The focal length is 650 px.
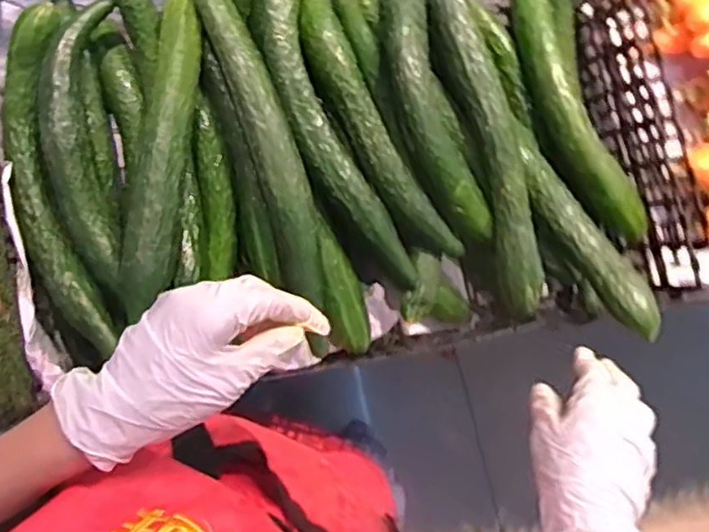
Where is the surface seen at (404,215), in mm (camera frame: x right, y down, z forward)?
(47, -53, 677)

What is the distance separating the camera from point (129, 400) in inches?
14.02

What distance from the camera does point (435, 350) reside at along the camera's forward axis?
5.782 feet

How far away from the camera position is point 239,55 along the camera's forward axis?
2.042 ft

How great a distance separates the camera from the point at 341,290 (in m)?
0.675

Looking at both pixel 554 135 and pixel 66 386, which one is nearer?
pixel 66 386

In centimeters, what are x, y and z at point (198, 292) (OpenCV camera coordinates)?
(-9.2, 1.5, 37.9)

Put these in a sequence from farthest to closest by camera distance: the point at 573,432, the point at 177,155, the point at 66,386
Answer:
the point at 177,155 > the point at 573,432 > the point at 66,386

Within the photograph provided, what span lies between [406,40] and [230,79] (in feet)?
0.602

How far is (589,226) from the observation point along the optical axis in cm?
69.9

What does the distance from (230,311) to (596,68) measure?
59.5 centimetres

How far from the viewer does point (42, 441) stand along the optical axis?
360 mm

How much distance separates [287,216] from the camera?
62.2 centimetres

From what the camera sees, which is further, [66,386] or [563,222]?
[563,222]

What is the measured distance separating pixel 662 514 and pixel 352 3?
4.166 ft

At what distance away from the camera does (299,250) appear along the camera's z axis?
2.068 feet

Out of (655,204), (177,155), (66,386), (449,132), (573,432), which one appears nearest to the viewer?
(66,386)

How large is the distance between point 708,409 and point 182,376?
1523 mm

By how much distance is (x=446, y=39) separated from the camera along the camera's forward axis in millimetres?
689

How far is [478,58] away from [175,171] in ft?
1.089

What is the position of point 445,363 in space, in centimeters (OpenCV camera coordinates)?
(21.3, 23.2, 174.6)

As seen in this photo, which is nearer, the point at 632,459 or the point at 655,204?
the point at 632,459

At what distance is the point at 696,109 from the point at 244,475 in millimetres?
649
